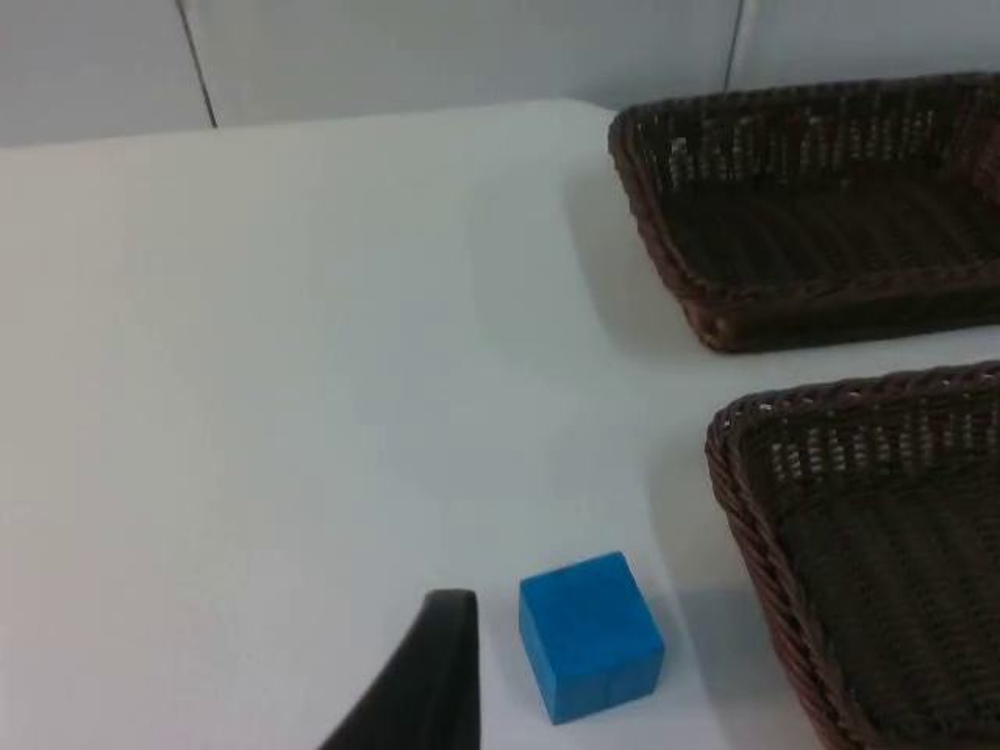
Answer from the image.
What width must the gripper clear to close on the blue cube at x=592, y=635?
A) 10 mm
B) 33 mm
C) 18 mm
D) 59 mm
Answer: D
